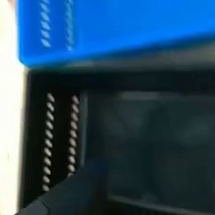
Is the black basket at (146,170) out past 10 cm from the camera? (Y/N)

Y.

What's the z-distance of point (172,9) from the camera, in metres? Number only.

0.254

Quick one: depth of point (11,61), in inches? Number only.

16.5

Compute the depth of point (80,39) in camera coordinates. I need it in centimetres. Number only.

29.3

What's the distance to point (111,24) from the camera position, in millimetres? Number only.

284

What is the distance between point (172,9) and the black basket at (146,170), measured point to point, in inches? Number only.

4.9

